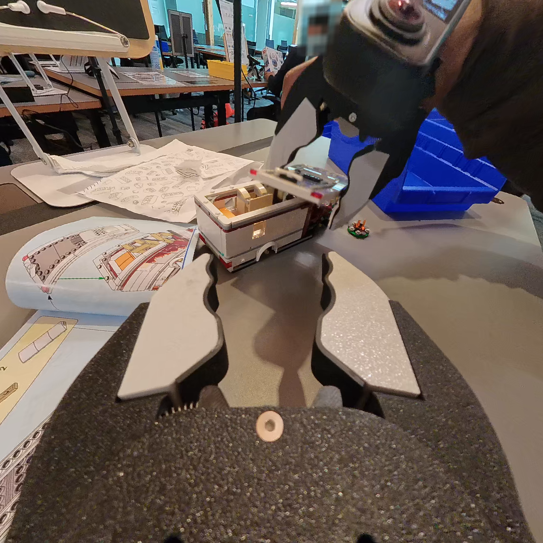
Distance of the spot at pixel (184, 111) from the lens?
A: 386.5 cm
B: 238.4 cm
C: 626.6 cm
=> A
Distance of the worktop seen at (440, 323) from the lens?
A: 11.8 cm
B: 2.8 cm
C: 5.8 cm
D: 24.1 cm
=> D
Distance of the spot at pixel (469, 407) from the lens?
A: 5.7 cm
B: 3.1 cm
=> A
